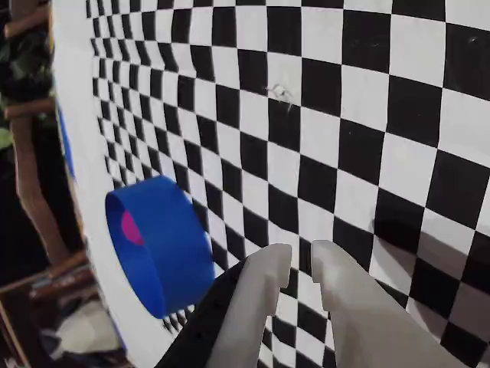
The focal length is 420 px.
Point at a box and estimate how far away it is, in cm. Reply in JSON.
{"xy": [172, 246], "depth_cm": 25.2}
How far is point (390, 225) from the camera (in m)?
0.147
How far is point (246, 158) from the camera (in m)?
0.203
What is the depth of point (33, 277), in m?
1.097
